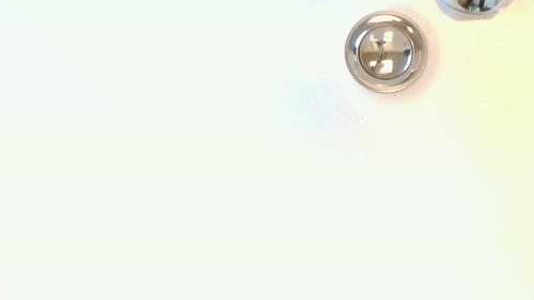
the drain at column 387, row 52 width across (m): 0.054
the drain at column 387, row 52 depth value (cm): 44.6
